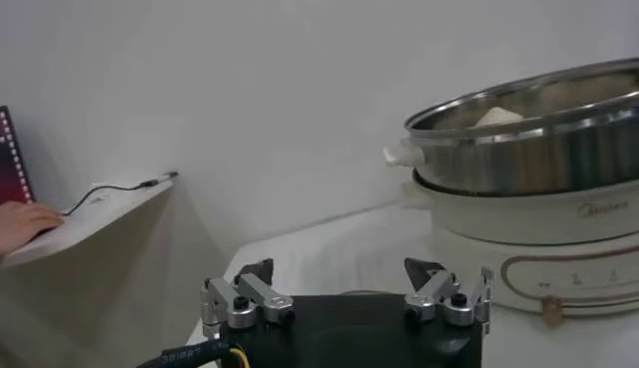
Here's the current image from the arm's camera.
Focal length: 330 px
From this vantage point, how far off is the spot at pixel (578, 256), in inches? approximately 11.9 inches
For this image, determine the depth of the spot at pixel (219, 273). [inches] approximately 33.6 inches
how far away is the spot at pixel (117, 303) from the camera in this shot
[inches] approximately 34.4 inches
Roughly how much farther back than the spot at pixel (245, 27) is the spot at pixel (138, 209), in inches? approximately 4.3 inches
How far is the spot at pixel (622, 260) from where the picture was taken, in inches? approximately 11.7 inches
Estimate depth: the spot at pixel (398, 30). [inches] approximately 27.2 inches
